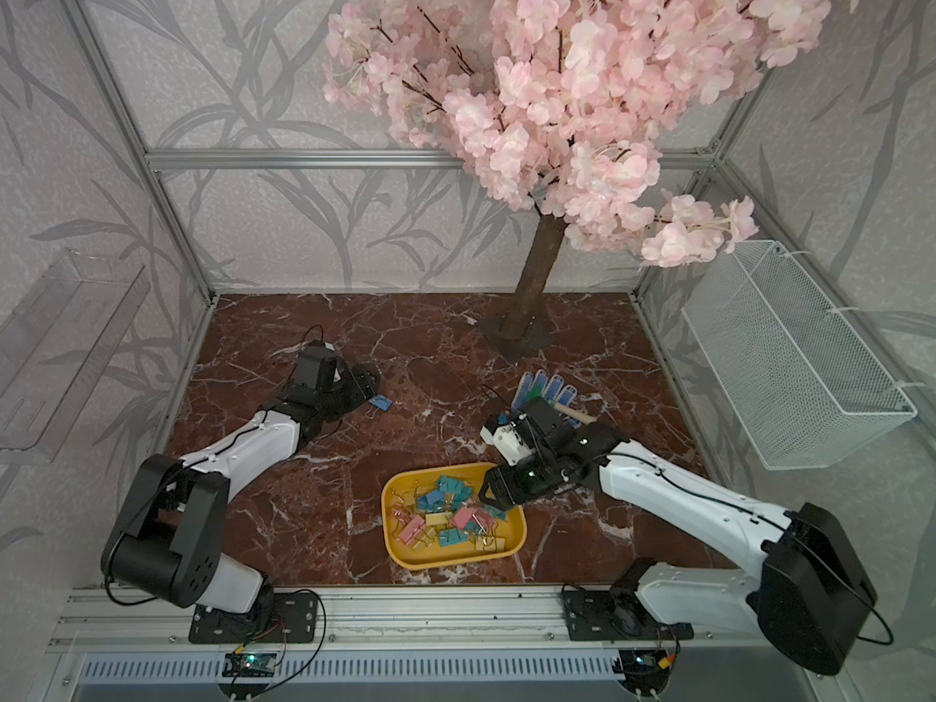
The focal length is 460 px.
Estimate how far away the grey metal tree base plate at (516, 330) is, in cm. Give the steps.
True size ≈ 11.5 cm
Edge pixels: (498, 346), (535, 315)
Size in pixels = √((535 − 498)² + (346 − 315)²) = 48 px
Distance from the camera = focal length × true size / size in pixels = 460 × 11.5 / 48 = 110.2 cm
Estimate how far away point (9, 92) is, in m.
0.658
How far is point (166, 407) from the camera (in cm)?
106.4
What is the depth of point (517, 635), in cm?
74.1
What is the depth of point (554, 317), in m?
1.179
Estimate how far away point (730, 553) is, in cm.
46.4
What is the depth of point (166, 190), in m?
1.017
